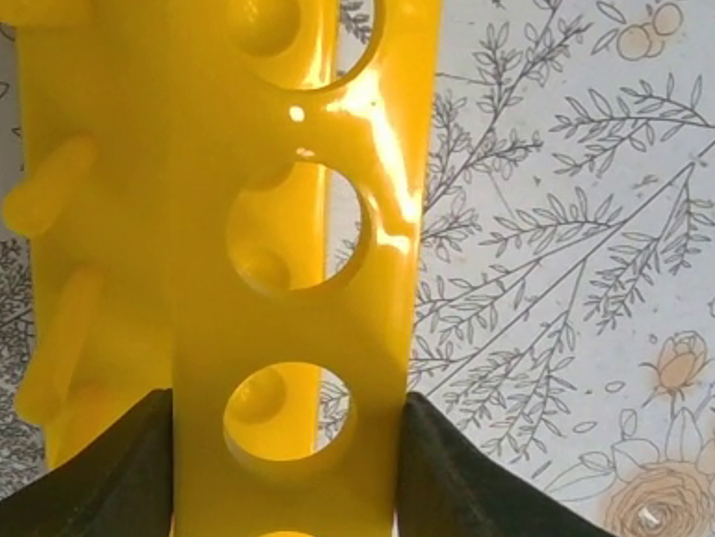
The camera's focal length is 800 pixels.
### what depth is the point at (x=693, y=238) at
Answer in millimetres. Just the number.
241

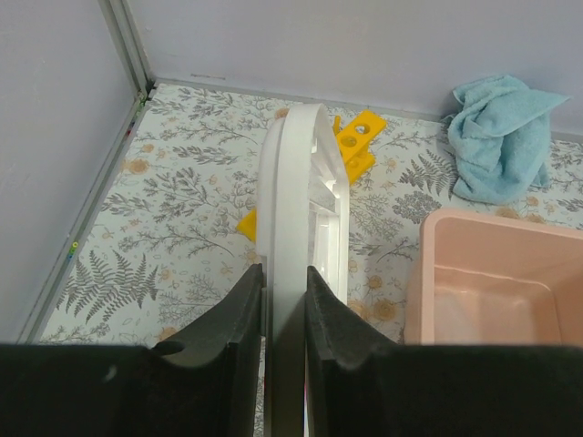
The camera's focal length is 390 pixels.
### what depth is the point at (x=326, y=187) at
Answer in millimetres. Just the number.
216

